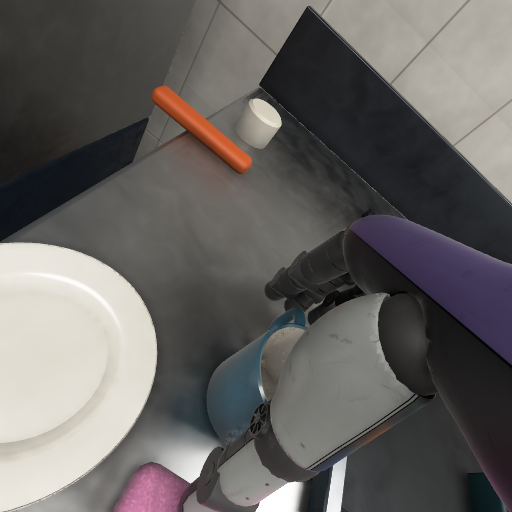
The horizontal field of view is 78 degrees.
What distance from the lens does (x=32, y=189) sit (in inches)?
28.62

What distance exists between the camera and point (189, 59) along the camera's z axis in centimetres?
118.2

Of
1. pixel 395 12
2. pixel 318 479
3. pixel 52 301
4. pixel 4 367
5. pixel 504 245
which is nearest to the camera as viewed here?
pixel 4 367

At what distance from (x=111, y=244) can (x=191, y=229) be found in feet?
0.32

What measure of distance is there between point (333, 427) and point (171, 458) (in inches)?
7.05

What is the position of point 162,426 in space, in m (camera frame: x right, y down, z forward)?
(-0.076, 0.139, 0.256)

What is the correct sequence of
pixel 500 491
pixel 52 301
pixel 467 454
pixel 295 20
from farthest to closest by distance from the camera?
pixel 295 20
pixel 467 454
pixel 52 301
pixel 500 491

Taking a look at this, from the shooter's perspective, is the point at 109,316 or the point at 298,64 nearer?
the point at 109,316

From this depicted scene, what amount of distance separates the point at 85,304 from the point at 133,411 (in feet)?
0.32

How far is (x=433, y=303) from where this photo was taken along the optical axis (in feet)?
0.36

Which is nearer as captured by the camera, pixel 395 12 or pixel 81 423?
pixel 81 423

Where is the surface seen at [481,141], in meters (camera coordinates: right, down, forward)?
(0.733, -0.372, 1.024)

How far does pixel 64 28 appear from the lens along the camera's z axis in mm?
503

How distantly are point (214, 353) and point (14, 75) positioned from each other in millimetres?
527

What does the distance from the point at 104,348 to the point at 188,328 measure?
8.0cm

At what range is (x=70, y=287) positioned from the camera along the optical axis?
0.26m

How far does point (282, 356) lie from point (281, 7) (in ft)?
3.66

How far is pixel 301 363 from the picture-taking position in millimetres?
136

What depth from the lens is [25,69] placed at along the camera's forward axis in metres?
0.49

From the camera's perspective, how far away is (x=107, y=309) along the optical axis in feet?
0.88

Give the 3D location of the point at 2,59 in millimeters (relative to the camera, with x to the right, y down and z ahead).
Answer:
(-362, -281, 450)

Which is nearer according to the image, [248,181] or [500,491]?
[500,491]

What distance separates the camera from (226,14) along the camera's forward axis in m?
1.05
